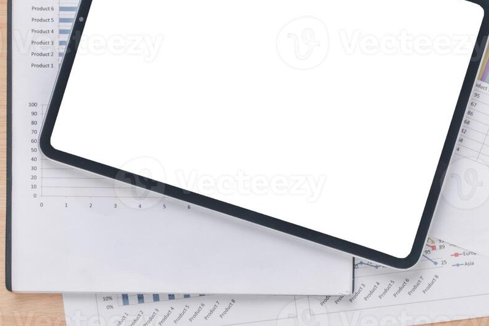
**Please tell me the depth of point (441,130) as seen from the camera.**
46.2cm

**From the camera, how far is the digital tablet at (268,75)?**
46.2cm

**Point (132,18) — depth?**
46.3cm

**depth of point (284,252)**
48.9cm

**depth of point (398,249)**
46.3cm

